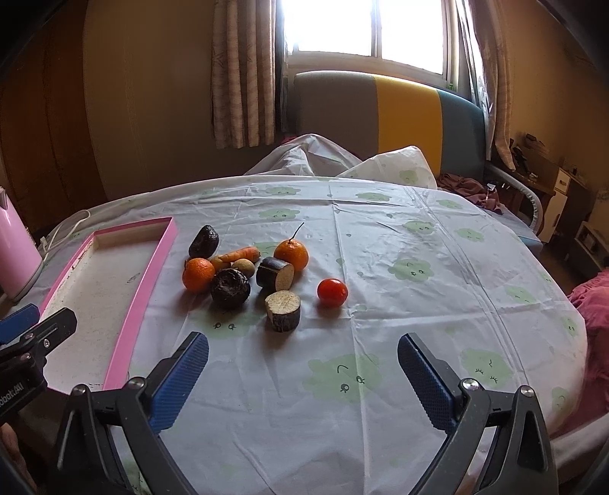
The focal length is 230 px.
Looking through the camera, the cloud-print tablecloth at 419,305 is about 0.23 m away.
The segment joining the cloud-print tablecloth at 419,305 and the point at 278,272 has a length of 0.16 m.
The depth of the point at 300,435 is 0.14 m.
The point at 221,156 and the point at 183,422 sit about 1.33 m from each other.
From where the picture was taken, the point at 437,155 is about 0.99 m away.
The point at 331,445 is at a depth of 0.13 m.
